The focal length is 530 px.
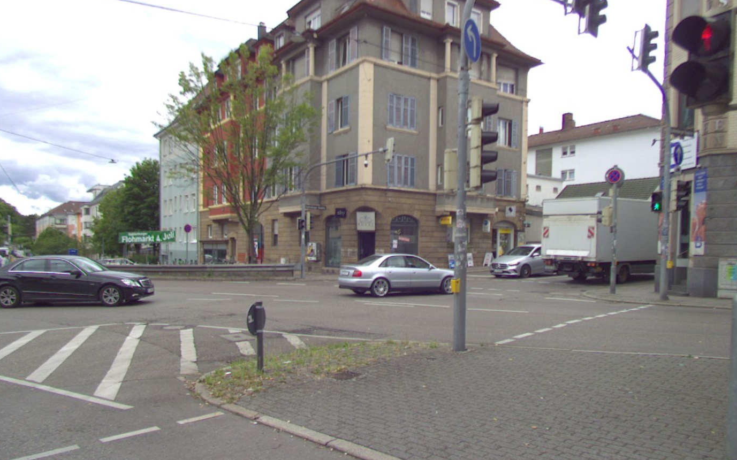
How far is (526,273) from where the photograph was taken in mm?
24851

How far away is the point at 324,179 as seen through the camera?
31935 millimetres

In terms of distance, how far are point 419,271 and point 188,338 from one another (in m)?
9.26

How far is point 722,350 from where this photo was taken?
7604mm

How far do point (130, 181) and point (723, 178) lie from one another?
6353 centimetres

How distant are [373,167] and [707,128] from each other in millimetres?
16248

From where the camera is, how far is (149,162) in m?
67.1

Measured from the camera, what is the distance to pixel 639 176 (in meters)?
55.2

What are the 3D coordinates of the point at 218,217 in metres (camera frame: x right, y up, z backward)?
(-12.45, 0.98, -44.04)

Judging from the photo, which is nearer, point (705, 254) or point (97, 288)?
point (97, 288)

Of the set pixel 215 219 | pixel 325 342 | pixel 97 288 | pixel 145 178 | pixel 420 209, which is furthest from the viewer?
pixel 145 178

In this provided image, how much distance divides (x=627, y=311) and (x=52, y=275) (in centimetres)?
1520

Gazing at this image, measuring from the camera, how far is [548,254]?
22531 millimetres

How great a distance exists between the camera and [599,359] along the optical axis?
23.4 ft

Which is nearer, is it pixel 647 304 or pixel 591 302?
pixel 647 304

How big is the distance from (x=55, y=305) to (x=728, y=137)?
19765 mm

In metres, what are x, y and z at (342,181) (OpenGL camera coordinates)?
(-1.50, 2.72, -31.18)

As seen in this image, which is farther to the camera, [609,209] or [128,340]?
[609,209]

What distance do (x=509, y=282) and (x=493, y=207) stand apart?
10.6 meters

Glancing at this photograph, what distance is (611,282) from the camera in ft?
73.2

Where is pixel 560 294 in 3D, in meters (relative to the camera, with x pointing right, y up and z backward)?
(6.75, -2.22, -18.96)

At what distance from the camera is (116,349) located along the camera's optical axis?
349 inches

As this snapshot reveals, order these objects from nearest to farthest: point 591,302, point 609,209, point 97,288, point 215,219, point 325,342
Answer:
point 325,342, point 97,288, point 591,302, point 609,209, point 215,219
